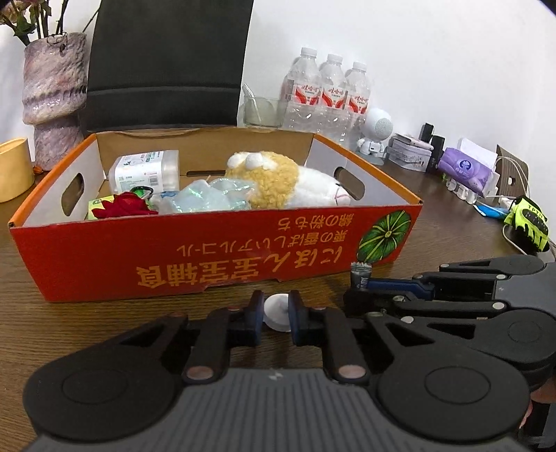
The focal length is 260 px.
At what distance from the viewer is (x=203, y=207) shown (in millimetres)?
164

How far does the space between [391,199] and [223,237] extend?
18.1 centimetres

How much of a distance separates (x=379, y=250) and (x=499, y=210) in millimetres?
512

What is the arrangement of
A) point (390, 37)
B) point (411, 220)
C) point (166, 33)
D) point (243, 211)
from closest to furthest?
point (243, 211) < point (411, 220) < point (166, 33) < point (390, 37)

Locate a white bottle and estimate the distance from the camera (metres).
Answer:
(146,170), 0.253 metres

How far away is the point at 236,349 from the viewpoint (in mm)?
150

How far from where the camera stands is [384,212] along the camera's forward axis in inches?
7.61

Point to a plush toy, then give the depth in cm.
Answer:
[278, 181], 22.8 cm

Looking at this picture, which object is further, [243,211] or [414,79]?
[414,79]

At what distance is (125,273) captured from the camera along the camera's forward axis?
145 mm

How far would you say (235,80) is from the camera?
34.6 cm

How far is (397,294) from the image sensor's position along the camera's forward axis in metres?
0.152

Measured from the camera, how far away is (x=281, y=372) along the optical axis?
6.0cm

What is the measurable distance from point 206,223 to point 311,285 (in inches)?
4.11

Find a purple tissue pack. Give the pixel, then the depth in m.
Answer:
(466, 170), 0.482 m

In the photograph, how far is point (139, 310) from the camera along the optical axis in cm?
15.8

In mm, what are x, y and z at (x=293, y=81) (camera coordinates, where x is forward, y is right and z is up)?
(443, 32, 294)

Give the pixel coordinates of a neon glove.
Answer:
(528,223)

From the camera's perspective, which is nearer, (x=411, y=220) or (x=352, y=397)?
(x=352, y=397)

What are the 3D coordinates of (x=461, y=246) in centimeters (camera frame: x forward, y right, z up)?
(31.4, 27.3, -1.9)

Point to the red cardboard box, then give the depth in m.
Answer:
(104,257), 0.132 m

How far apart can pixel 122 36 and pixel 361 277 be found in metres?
0.446
